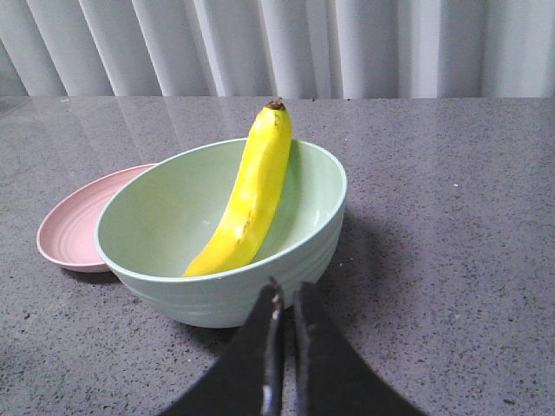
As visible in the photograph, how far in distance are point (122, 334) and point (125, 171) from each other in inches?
10.30

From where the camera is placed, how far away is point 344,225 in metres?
0.43

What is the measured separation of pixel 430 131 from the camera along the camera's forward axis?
56.9cm

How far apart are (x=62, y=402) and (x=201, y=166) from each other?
8.82 inches

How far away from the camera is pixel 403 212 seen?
0.43m

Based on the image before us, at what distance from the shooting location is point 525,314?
1.010ft

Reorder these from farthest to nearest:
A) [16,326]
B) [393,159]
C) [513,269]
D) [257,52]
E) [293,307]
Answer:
[257,52] → [393,159] → [16,326] → [513,269] → [293,307]

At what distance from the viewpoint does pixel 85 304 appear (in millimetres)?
397

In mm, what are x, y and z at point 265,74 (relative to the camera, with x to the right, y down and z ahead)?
(-28, -227, 774)

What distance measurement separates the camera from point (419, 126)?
59.0cm

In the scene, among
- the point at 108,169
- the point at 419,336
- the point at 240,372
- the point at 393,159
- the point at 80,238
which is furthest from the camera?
the point at 108,169

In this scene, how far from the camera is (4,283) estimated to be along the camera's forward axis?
0.45m

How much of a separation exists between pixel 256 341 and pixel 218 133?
0.63m

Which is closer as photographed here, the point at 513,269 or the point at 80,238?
the point at 513,269

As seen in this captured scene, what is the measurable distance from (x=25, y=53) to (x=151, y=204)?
0.88m

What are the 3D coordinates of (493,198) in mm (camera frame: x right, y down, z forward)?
(212, -1, 426)

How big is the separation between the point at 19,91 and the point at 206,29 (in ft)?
2.17

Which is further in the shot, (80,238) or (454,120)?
(454,120)

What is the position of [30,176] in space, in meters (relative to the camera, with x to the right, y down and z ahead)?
(-0.393, -0.035, 0.673)

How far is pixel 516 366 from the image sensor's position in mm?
276

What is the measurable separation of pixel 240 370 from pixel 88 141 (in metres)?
0.78

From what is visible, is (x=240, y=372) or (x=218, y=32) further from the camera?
(x=218, y=32)

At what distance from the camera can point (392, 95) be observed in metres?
0.71
